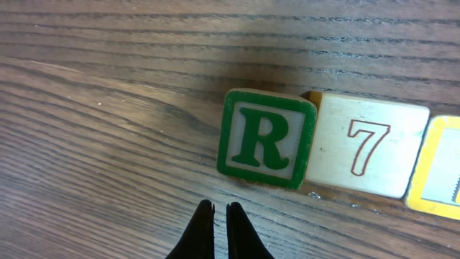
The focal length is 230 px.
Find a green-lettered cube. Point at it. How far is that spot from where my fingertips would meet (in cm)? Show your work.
Where the fingertips would meet: at (227, 214), depth ≈ 9.5 cm
Green-lettered cube: at (269, 119), depth ≈ 7.6 cm
Forward = object depth - fingertip depth = 7.6 - 9.5 = -1.9 cm
Right of the fingertips ≈ 1.4 cm
Down from the fingertips ≈ -3.8 cm
Total distance = √(forward² + right² + down²) = √((-1.9)² + 1.4² + (-3.8)²) = 4.5 cm
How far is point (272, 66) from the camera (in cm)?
10.2
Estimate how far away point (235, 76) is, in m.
0.106
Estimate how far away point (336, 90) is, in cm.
9.8
